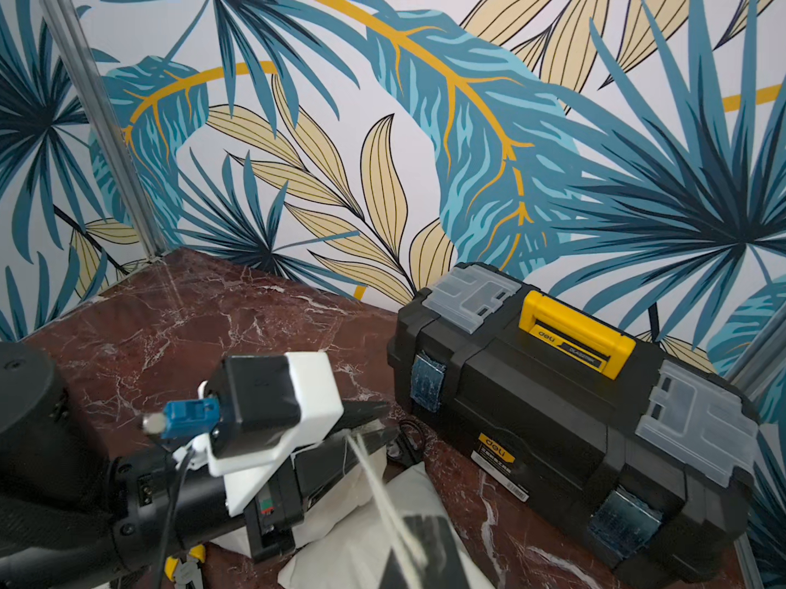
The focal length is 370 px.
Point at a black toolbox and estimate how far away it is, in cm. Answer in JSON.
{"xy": [614, 435], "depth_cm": 36.8}
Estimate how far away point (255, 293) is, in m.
0.769
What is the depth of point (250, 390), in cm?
14.3
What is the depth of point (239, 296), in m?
0.761
